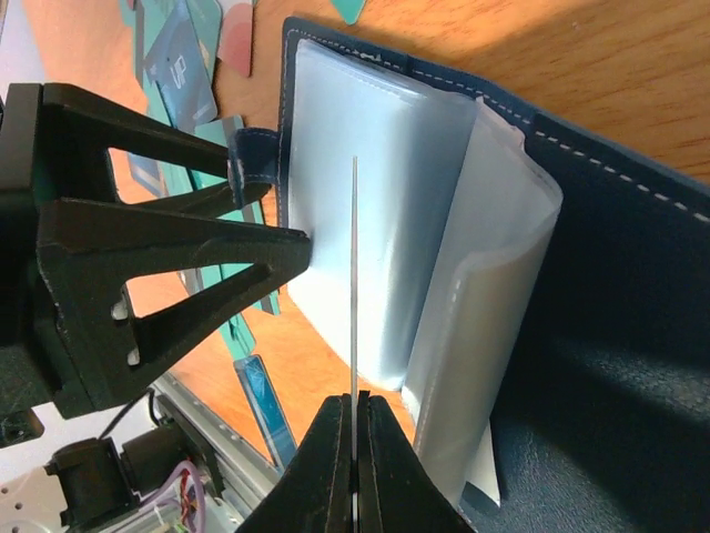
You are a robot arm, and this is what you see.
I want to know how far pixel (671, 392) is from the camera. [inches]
That's 3.2 in.
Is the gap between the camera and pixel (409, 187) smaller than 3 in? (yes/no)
No.
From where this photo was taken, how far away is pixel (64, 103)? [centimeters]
Looks like 13.8 cm.
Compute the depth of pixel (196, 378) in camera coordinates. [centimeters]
The depth is 41.0 cm.
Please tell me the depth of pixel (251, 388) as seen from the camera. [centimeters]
About 28.5 cm from the camera.
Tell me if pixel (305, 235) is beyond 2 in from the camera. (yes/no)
Yes.
